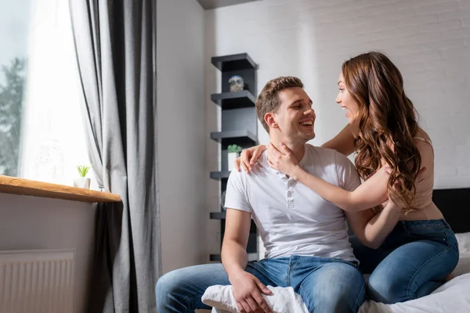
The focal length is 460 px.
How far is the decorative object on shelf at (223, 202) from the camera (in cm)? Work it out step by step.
Edge pixels: (223, 191), (223, 211)
Actual span ≈ 15.4 cm
Apparent span = 211 - 191 = 20 px
Depth = focal length * actual span / apparent span = 460 * 15.4 / 20 = 354.2 cm
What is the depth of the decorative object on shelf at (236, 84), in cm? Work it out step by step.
Edge pixels: (236, 75), (236, 91)
Actual span ≈ 12.6 cm
Apparent span = 91 - 75 = 16 px
Depth = focal length * actual span / apparent span = 460 * 12.6 / 16 = 362.2 cm
